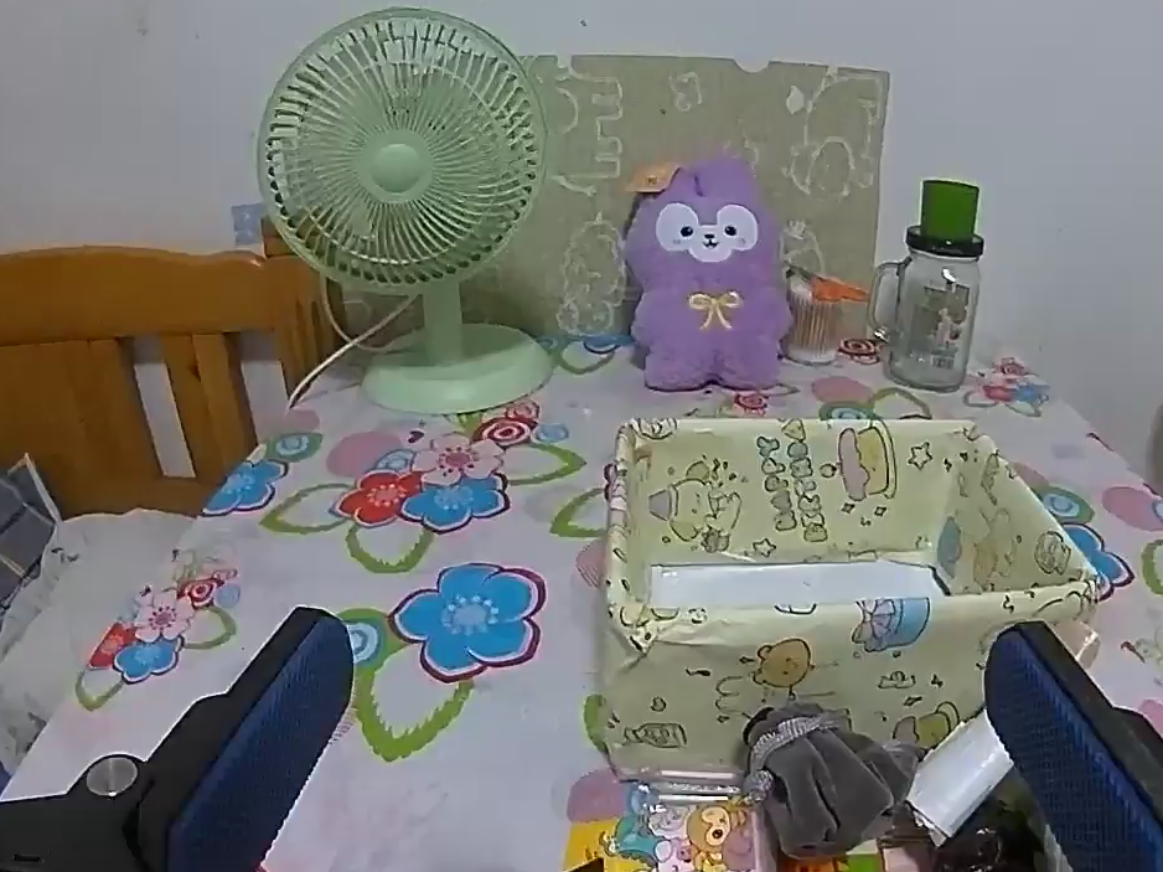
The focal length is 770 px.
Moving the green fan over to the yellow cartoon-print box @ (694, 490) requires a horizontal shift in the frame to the right.
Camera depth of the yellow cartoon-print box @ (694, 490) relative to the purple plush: closer.
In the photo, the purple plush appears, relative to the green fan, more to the right.
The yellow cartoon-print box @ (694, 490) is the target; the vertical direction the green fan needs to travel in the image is down.
